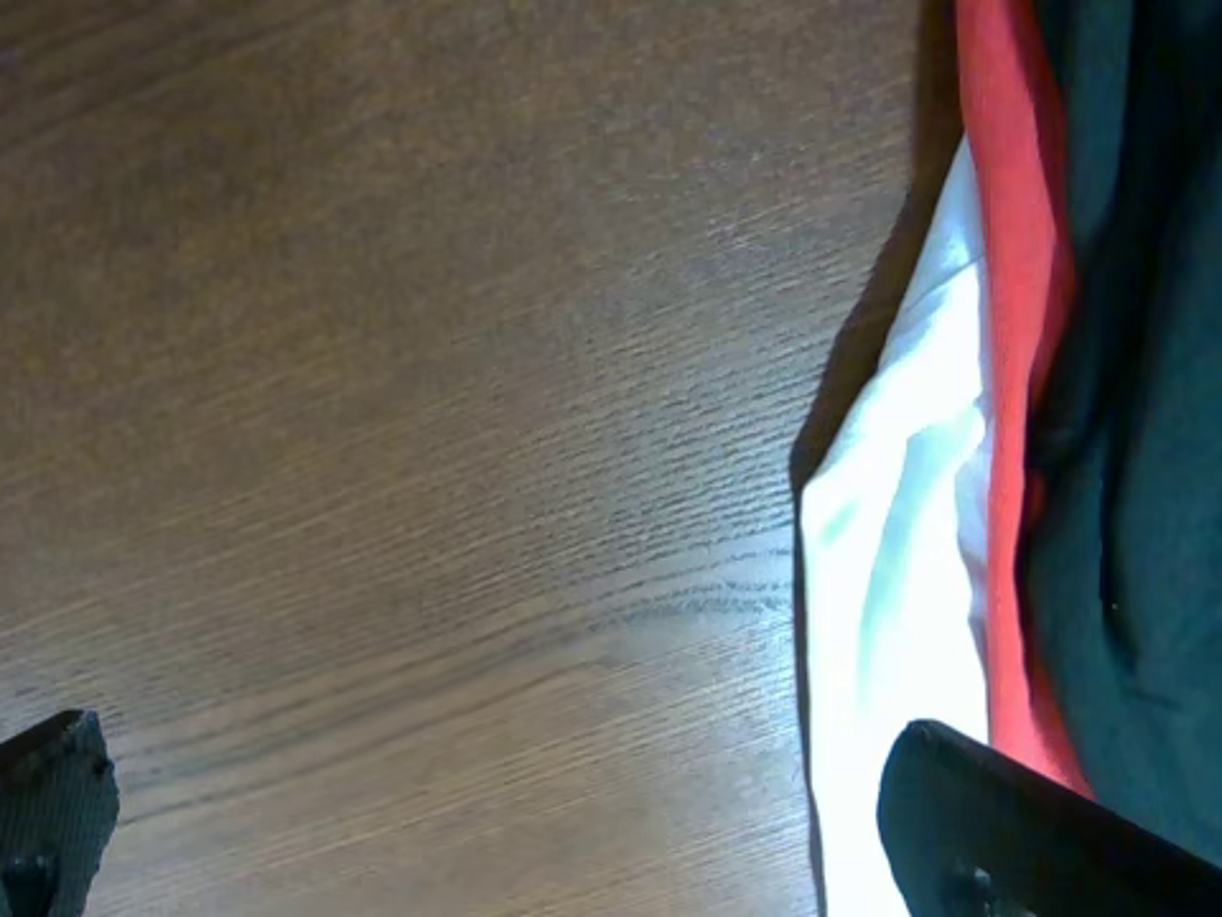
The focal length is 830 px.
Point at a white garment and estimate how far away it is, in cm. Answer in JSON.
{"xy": [897, 492], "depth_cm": 21.2}
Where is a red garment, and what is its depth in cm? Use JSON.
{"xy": [1009, 92], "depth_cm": 17.3}
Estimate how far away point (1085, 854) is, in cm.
6.4
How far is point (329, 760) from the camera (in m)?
0.235
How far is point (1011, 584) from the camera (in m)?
0.211
